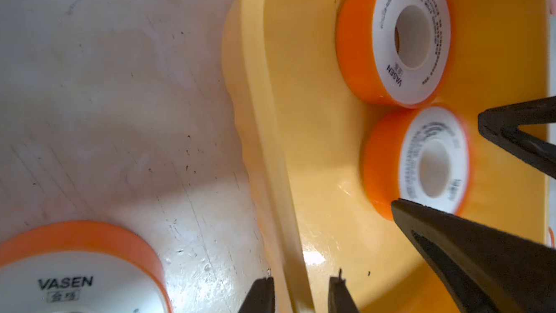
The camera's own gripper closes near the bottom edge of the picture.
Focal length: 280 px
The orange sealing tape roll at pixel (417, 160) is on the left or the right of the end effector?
right

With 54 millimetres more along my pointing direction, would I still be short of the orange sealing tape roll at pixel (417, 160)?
yes

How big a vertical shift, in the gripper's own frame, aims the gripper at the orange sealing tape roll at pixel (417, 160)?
up: 7 millimetres

